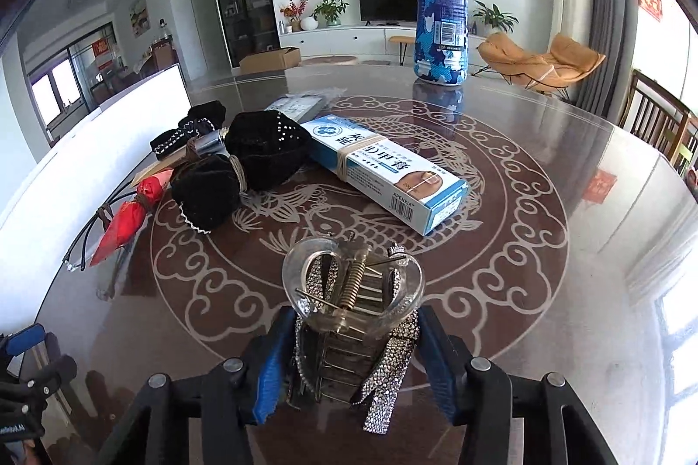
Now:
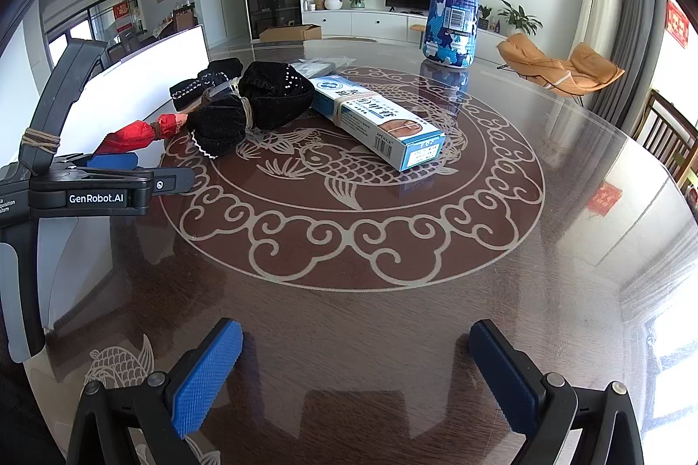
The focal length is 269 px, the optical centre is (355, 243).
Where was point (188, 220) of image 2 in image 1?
[193, 314]
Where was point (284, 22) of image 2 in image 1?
[262, 47]
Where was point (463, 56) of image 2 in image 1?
[458, 73]
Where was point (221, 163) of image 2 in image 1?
[218, 238]
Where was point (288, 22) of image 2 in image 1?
[266, 47]
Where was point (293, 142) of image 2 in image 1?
[296, 206]
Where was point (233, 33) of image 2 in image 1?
[212, 62]
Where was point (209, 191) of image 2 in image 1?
[210, 276]
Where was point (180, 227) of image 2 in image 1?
[187, 324]
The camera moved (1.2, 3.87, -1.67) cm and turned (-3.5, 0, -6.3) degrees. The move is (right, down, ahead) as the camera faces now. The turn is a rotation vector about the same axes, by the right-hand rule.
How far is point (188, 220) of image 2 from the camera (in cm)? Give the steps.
In image 1: (193, 314)
Lens distortion: too large to triangulate
Depth by eye ≈ 15.4 cm
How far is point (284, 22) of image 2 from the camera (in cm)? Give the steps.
In image 1: (262, 47)
Lens distortion: too large to triangulate
Depth by eye ≈ 235.2 cm
